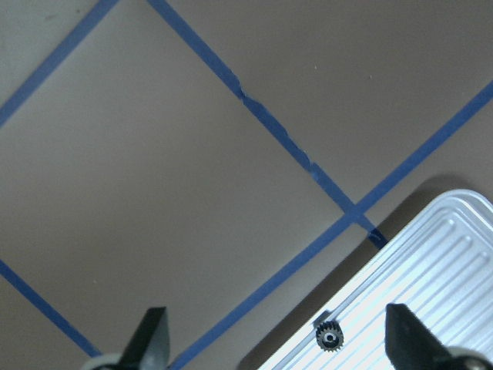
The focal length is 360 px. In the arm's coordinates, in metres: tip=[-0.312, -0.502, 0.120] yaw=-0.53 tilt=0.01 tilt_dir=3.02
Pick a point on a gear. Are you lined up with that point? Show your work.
Gear: pixel (329, 335)
Spot straight below the gripper: (264, 239)
Error right in the picture ≈ 0.051 m
Error up in the picture ≈ -0.079 m
Picture right, in the arm's axes = (cos(yaw), sin(yaw)) = (cos(-0.53), sin(-0.53)) = (0.863, -0.506)
Picture up, in the arm's axes = (-sin(yaw), cos(yaw)) = (0.506, 0.863)
Move = error right × picture right + error up × picture up = 0.051 × (0.863, -0.506) + (-0.079) × (0.506, 0.863) = (0.004, -0.094) m
New position = tip + move = (-0.312, -0.502) + (0.004, -0.094) = (-0.308, -0.596) m
Length of the move = √(0.004² + (-0.094)²) = 0.094 m
Lined up (within 0.02 m)? 0.094 ≥ 0.02, so no
